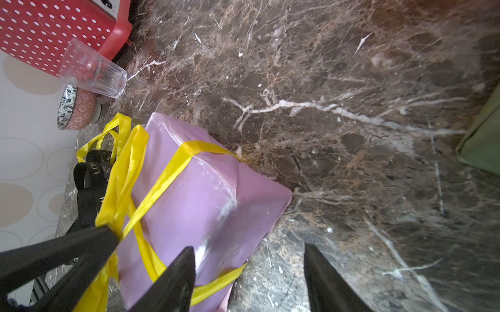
### In the camera view, which horizontal direction from the yellow ribbon at (131, 142) is the gripper in? Format: JSON
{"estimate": "right"}

### Given that the yellow ribbon at (131, 142) won't move, must the lilac gift box at (221, 206) go left or right to reach it? Format: JSON
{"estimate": "left"}

### For the yellow ribbon at (131, 142) to reach the lilac gift box at (221, 206), which vertical direction in the image does it need to move? Format: JSON
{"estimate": "down"}

### Along the gripper's pointing axis, does a displacement of 17 cm bring the fingertips beyond the plane level with the yellow ribbon at (131, 142)? Format: JSON
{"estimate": true}

### Does a forward translation of 4 cm leave the gripper's fingertips short of the point level with the lilac gift box at (221, 206)? Format: JSON
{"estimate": false}

